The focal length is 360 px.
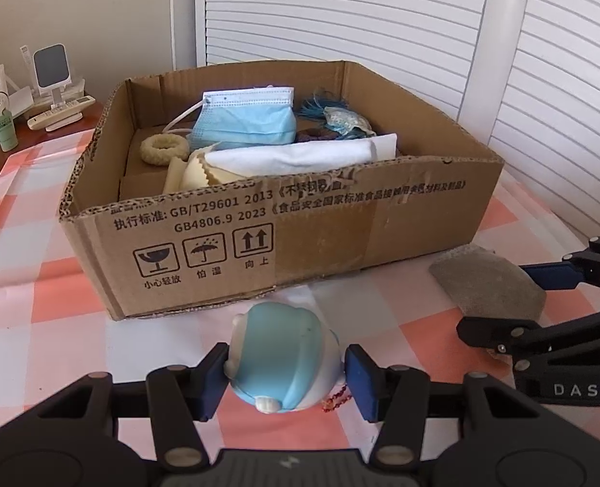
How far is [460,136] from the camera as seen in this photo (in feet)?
0.773

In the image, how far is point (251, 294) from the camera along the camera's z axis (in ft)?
0.664

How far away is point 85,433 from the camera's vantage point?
5.7cm

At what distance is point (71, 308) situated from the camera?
0.189 meters

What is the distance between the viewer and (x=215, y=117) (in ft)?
0.957

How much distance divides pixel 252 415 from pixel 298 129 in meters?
0.279

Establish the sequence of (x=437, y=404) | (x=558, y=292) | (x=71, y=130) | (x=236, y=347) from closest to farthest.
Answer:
1. (x=437, y=404)
2. (x=236, y=347)
3. (x=558, y=292)
4. (x=71, y=130)

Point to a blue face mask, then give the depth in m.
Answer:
(245,124), 0.285 m

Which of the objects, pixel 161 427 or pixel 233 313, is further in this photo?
pixel 233 313

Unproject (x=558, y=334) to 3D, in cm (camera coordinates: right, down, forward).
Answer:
(11.5, 3.8, 12.6)

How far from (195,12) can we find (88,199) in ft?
2.918

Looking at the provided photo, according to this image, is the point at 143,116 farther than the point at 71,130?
No

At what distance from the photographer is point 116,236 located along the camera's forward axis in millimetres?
146

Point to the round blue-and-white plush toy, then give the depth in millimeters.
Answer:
(281, 362), 123 millimeters

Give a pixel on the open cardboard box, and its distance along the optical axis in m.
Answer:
(342, 232), 0.193 m

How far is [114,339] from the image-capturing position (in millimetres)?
178

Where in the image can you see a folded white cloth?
[293,160]

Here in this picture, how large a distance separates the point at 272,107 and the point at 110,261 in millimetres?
183

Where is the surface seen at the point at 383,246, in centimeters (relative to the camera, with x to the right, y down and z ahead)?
(5.0, 0.1, 21.3)

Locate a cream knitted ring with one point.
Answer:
(163, 149)

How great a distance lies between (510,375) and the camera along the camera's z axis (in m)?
0.173

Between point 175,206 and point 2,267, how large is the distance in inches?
7.23
